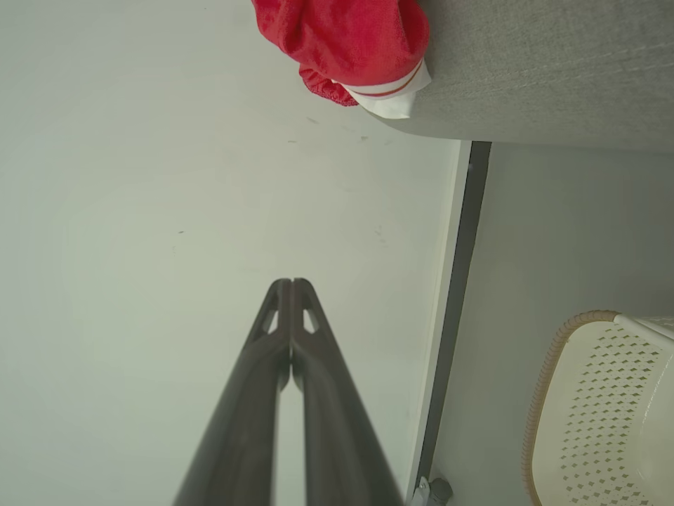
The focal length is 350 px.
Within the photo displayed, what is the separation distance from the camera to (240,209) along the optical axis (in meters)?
0.624

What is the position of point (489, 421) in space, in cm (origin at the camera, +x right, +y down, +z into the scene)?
(33.1, 36.6, 74.8)

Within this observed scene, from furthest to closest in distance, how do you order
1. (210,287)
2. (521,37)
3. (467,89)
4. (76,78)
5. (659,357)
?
(210,287), (76,78), (659,357), (467,89), (521,37)

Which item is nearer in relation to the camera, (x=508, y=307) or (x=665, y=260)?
(x=665, y=260)

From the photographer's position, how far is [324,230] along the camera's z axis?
26.48 inches

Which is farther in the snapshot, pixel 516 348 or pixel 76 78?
pixel 516 348

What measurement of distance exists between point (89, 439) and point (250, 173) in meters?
0.729

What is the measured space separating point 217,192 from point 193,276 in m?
0.172

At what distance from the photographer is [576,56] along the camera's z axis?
16.3 centimetres

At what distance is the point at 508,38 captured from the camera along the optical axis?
0.190 metres

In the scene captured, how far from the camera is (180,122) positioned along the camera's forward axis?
553mm

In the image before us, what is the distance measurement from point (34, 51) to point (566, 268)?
86.4 cm

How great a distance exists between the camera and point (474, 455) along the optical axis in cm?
79.8

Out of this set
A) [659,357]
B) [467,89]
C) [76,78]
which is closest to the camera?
[467,89]

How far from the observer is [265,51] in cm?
54.6

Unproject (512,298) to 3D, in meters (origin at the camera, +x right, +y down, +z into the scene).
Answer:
(0.334, 0.087, 0.678)

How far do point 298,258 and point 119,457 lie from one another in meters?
0.674

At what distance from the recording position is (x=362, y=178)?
649 mm

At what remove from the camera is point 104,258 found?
0.596 meters

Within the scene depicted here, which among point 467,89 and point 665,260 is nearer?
point 467,89

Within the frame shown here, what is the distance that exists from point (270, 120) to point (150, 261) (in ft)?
1.103

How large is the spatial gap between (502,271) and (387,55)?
1.981ft

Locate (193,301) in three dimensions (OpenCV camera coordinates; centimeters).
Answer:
(-28.9, 9.8, 66.8)
